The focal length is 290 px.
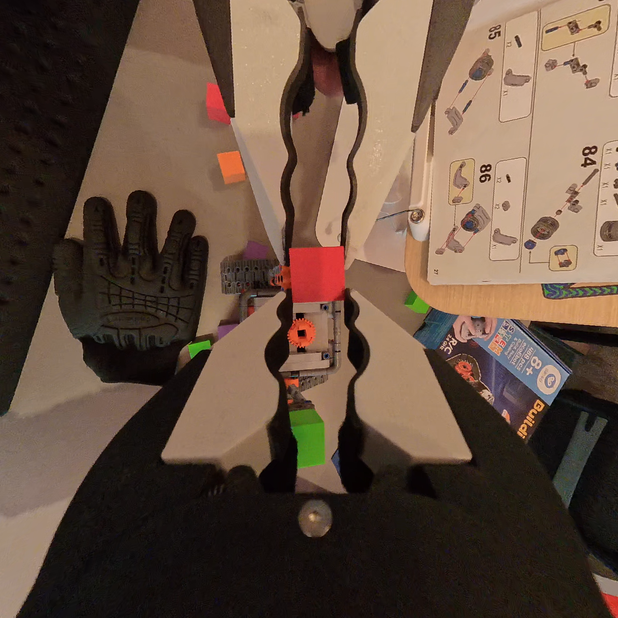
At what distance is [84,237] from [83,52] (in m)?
0.19

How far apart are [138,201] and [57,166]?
8.3cm

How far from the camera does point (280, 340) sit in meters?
0.10

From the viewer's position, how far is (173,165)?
13.90 inches

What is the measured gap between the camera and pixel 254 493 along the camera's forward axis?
5.2 cm

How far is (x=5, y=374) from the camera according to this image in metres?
0.32

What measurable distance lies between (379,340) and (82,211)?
0.37 m

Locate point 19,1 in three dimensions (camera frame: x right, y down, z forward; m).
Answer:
(-0.276, -0.293, 0.296)

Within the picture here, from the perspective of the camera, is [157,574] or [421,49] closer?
[157,574]

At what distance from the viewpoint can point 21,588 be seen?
33.9 cm

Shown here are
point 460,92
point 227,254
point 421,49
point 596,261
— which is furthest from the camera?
point 227,254

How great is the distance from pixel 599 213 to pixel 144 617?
271mm

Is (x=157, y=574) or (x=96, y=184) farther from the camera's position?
(x=96, y=184)

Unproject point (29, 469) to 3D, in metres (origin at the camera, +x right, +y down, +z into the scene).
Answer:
(-0.323, 0.186, 0.336)

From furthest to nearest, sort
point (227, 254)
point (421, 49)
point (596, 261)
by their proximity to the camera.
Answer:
point (227, 254) → point (596, 261) → point (421, 49)

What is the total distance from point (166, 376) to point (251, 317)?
0.29 m

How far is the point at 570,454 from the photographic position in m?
1.05

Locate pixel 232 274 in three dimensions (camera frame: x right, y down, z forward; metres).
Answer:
(-0.086, -0.038, 0.329)

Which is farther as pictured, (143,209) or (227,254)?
(227,254)

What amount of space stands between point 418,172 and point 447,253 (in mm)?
68

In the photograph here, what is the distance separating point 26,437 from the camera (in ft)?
1.10

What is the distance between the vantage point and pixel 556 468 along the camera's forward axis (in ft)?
3.49

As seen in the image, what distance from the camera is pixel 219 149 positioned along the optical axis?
363 millimetres
